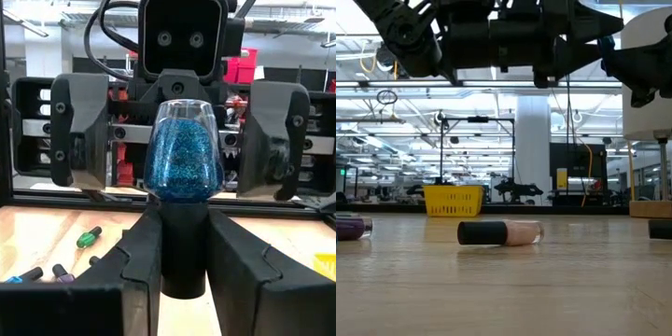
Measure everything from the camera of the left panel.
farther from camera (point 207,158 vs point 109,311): point 207,158
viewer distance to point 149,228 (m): 0.086
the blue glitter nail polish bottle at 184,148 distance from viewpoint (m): 0.089
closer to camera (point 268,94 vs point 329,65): point 268,94
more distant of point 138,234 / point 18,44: point 18,44
